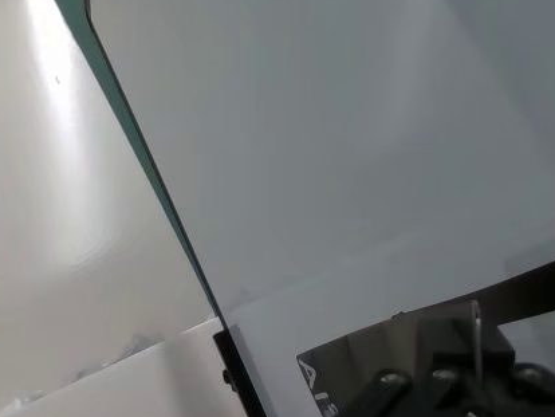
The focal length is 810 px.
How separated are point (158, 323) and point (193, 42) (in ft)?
2.333

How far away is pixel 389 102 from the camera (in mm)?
342

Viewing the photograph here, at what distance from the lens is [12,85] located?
140.9cm

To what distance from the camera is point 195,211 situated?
0.806 meters

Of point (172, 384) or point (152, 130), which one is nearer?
point (152, 130)

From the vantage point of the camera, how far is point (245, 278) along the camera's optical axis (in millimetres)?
713

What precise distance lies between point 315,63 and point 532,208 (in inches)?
6.04

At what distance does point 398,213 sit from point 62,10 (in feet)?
4.211

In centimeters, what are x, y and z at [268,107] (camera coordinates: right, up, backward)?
(-0.5, 6.0, -48.2)

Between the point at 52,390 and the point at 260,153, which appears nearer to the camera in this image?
the point at 260,153

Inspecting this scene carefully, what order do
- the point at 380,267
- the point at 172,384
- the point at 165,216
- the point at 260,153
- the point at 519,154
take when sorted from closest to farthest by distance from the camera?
the point at 519,154 < the point at 380,267 < the point at 260,153 < the point at 172,384 < the point at 165,216

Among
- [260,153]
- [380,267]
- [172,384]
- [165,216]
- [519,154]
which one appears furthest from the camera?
[165,216]

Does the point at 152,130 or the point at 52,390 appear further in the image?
the point at 52,390

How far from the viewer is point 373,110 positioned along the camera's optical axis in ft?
1.174

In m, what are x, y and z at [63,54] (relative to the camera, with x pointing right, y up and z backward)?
(-0.384, 0.277, -1.452)

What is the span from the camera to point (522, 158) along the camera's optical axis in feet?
0.892

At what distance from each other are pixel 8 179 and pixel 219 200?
74.2 cm

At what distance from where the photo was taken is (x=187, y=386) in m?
1.054

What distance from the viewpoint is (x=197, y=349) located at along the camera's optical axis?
1.079 meters

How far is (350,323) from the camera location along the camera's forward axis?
49.5cm

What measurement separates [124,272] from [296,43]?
2.961 ft

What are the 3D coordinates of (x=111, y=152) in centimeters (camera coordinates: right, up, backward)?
(-28.0, 9.5, -136.5)

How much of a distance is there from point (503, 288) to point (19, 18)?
134.6 centimetres
